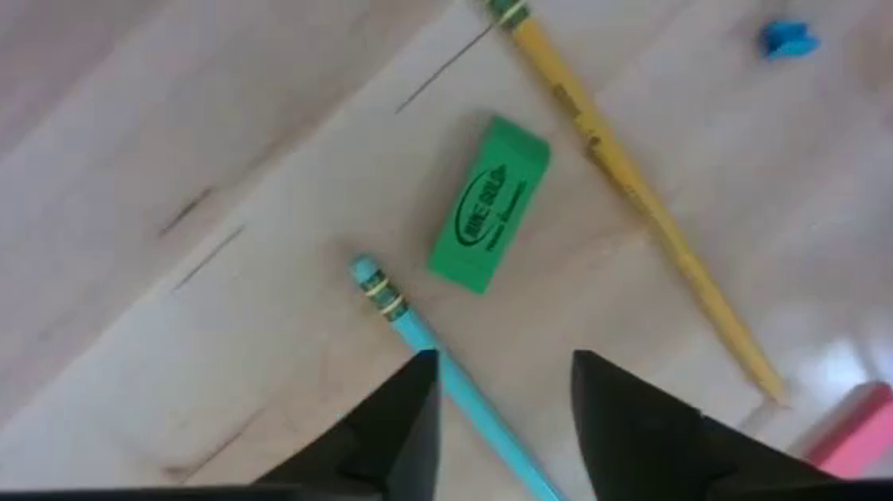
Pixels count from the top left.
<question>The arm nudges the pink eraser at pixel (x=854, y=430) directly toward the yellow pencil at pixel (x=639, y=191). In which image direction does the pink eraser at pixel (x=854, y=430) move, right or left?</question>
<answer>left</answer>
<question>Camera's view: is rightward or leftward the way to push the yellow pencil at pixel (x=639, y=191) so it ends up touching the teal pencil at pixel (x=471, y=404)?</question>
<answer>leftward</answer>
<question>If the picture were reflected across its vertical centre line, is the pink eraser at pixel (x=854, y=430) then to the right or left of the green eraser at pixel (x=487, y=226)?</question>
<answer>left</answer>
